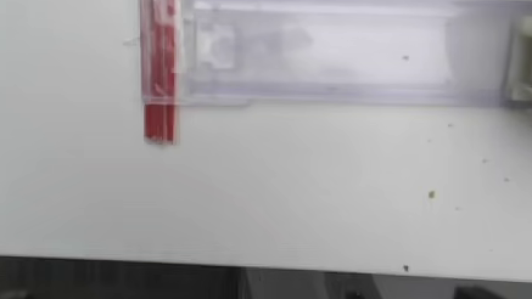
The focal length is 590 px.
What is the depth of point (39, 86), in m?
0.206
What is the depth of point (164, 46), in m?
0.201
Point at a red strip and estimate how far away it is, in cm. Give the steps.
Position in the image: (158, 34)
Endpoints: (140, 37), (177, 37)
Size in the image = 177 - 140 = 37 px
Actual size ≈ 1.2 cm
Depth = focal length * actual size / size in the image = 590 * 1.2 / 37 = 19.1 cm
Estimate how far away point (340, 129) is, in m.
0.210
